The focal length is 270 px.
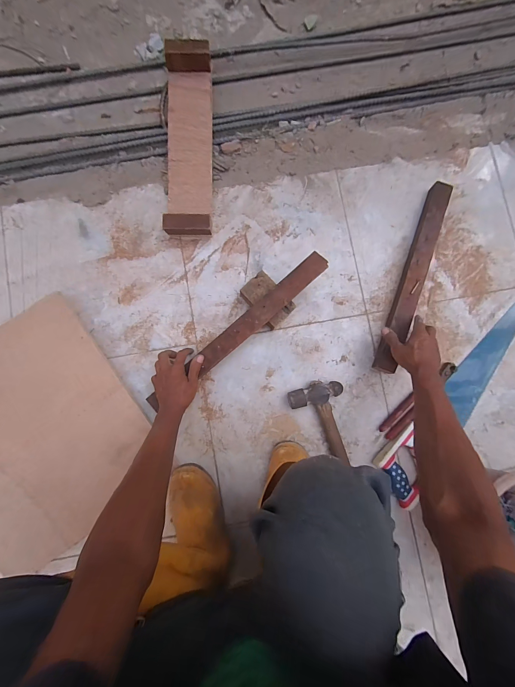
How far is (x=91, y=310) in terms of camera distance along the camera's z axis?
624 millimetres

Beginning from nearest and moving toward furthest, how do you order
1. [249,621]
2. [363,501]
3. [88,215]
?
[363,501] → [249,621] → [88,215]

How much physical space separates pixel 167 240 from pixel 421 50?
818 millimetres

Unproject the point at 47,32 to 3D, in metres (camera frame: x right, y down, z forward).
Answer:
(-0.531, -0.785, 0.692)

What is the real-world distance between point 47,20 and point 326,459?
3.897ft

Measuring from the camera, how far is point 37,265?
650 millimetres

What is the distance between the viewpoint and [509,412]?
24.60 inches

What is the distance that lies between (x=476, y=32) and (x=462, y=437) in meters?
1.055

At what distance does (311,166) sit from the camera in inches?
26.45

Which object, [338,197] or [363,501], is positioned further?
[338,197]

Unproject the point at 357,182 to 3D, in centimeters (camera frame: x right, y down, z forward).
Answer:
(24.3, -39.2, 67.0)

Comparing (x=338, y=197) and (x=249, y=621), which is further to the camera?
(x=338, y=197)

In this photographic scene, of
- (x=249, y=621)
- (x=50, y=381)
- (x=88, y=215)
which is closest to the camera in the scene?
(x=249, y=621)

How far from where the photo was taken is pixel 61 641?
222mm

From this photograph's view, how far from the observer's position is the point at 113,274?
63.2 centimetres

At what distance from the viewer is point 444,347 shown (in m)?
0.639

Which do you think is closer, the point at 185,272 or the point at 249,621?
the point at 249,621

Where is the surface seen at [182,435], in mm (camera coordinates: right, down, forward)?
(-166, 205, 609)

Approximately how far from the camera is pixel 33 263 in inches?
25.50

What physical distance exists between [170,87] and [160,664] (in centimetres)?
100.6

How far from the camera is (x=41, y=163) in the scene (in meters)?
0.654

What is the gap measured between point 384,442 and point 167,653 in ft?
1.643

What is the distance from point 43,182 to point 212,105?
435mm
